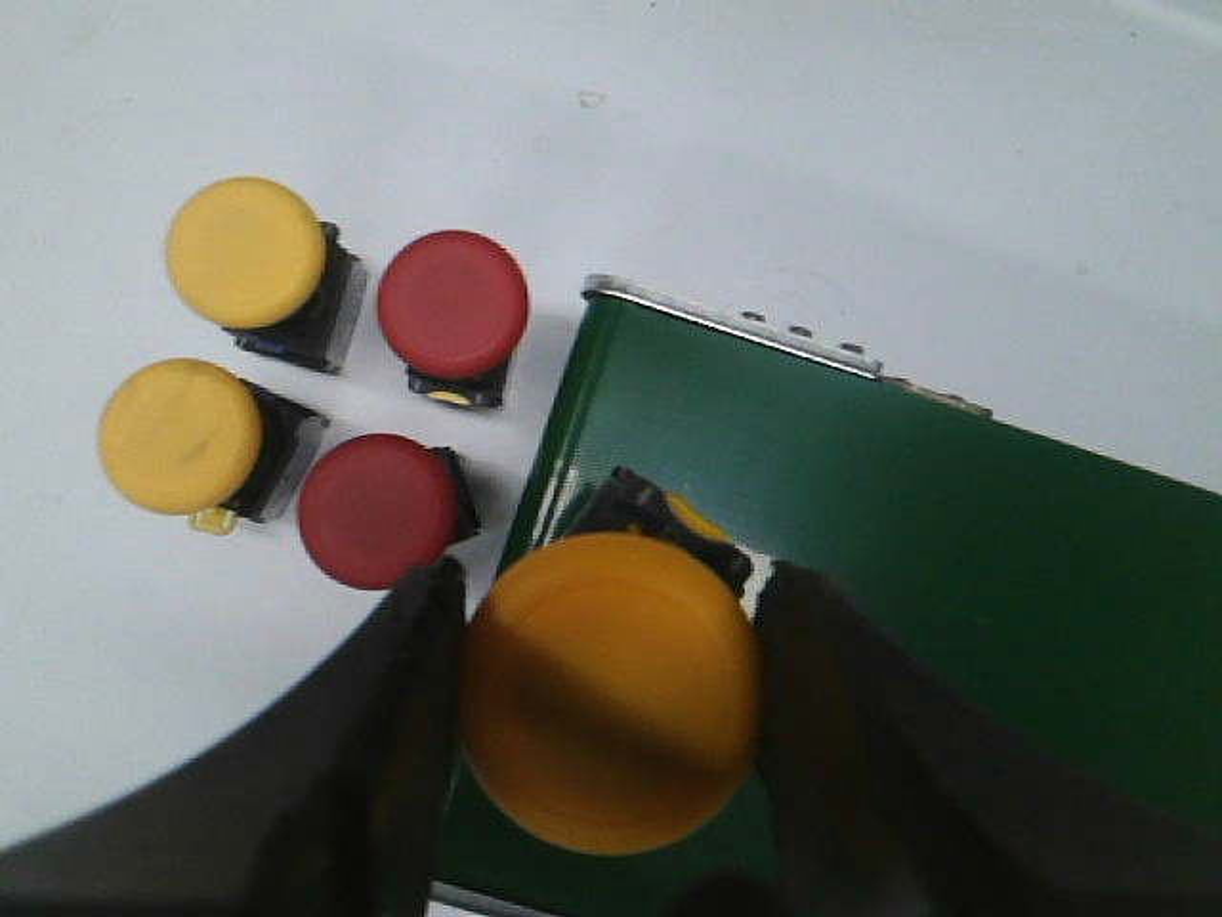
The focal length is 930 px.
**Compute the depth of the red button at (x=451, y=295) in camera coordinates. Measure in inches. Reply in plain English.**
The estimated depth of the red button at (x=451, y=295) from the camera is 9.3 in.

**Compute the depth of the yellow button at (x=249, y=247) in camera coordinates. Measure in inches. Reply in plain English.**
The estimated depth of the yellow button at (x=249, y=247) from the camera is 9.2 in.

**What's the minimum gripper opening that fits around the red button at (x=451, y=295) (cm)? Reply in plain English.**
A gripper closing on the red button at (x=451, y=295) needs an opening of about 3.7 cm.

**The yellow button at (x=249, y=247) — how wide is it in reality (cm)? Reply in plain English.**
Width-wise, the yellow button at (x=249, y=247) comes in at 3.7 cm.

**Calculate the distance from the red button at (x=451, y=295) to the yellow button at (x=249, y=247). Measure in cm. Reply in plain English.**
In the real scene, the red button at (x=451, y=295) and the yellow button at (x=249, y=247) are separated by 5.1 cm, point to point.

